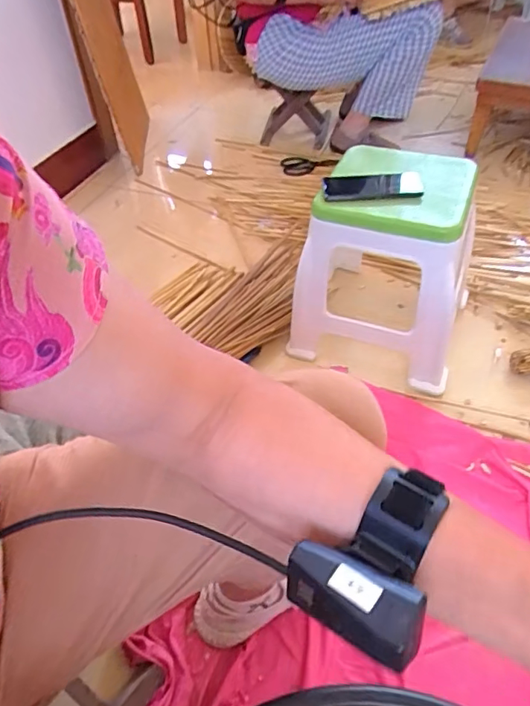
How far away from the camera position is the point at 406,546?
26.4 cm

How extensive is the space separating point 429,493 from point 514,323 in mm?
926

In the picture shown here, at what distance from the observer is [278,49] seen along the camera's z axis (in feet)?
4.567

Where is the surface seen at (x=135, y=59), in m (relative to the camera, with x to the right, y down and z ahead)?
(-0.627, -1.430, 2.436)

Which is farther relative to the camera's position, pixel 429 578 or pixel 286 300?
pixel 286 300

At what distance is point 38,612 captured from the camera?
1.302 feet

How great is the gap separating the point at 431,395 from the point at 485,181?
0.852 m

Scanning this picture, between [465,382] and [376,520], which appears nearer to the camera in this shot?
[376,520]

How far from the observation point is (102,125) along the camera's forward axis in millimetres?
1517

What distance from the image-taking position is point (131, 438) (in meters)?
0.304

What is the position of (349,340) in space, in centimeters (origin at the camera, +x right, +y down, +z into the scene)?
(16.1, -2.5, 96.2)

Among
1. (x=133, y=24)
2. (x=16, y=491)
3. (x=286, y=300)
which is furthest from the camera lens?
(x=133, y=24)

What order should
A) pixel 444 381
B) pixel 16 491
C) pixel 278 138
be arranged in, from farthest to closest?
pixel 278 138 → pixel 444 381 → pixel 16 491

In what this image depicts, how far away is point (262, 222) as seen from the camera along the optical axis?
1.352m

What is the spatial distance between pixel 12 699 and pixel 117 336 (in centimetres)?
33.9

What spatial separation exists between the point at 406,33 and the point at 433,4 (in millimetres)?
95

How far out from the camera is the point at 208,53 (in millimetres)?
2241

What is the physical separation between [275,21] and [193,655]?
1443 mm

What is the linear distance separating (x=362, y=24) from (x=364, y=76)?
18.5cm

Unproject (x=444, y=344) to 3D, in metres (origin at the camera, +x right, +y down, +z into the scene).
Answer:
(0.325, -0.017, 0.909)

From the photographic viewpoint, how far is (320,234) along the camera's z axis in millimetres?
830

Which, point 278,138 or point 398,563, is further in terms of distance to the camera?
point 278,138

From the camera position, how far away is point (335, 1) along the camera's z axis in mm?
1285
